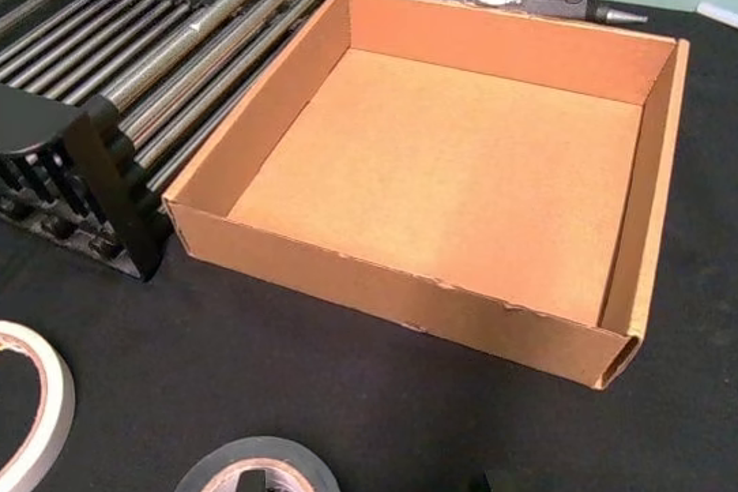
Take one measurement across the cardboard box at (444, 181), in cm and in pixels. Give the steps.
Actual size ≈ 20.2 cm
Edges: (207, 142), (662, 218)
Size in the image = √((662 - 207)² + (218 - 142)²) = 461 px
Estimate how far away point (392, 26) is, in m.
0.339
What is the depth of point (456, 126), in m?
0.311
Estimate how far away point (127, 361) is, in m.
0.235
